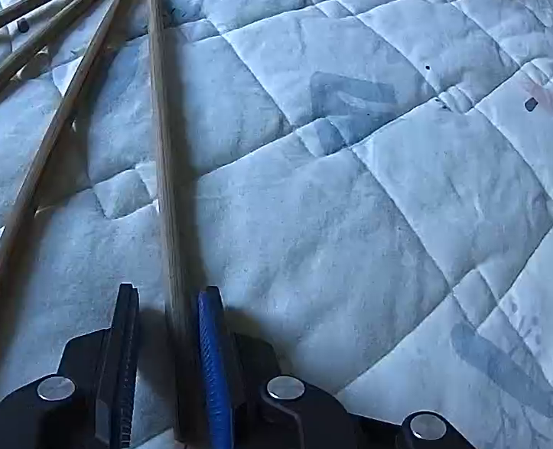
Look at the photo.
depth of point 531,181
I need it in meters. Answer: ~0.182m
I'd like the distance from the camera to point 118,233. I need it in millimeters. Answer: ~137mm
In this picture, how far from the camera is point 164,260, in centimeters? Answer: ~13.3cm
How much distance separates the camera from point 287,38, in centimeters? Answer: ~20.5cm
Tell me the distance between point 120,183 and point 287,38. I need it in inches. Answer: ~4.3in
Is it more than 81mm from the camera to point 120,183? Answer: yep
